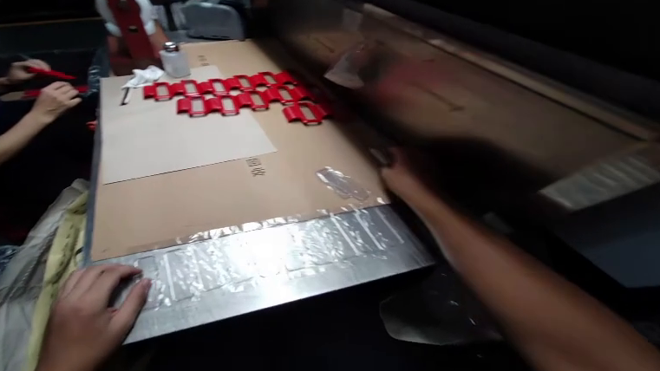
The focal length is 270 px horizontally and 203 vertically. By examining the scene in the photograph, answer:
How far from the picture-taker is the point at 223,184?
0.443 meters

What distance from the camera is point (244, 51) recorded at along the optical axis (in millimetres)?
786

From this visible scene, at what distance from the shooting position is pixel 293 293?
0.366 m

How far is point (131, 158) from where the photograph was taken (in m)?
0.430

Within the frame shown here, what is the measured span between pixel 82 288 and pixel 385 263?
0.373 meters

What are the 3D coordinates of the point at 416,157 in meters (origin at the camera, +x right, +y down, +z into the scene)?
(0.142, -0.068, 0.534)

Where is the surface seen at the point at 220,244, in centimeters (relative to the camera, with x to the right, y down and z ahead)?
(-15.7, 11.3, 37.7)

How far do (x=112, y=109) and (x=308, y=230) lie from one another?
557 millimetres

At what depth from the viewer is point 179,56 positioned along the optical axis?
22.61 inches

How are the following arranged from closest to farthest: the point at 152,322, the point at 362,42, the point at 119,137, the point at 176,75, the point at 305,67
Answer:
the point at 152,322, the point at 119,137, the point at 362,42, the point at 176,75, the point at 305,67

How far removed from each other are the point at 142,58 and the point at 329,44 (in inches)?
18.75

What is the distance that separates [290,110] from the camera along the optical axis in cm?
59.4

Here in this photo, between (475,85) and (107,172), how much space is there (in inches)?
23.11

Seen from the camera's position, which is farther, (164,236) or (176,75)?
(176,75)

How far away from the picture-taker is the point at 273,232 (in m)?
0.410

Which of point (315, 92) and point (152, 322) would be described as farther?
point (315, 92)

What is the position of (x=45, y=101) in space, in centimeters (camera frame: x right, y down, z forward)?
(-61.7, -24.3, 43.9)

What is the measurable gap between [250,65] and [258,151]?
0.434 m

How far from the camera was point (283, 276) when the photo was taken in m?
0.372

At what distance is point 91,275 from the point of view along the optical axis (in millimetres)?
260

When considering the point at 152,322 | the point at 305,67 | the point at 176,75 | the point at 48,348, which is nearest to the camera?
the point at 48,348

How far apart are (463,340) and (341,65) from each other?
2.262 ft

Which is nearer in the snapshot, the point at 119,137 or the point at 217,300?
the point at 217,300
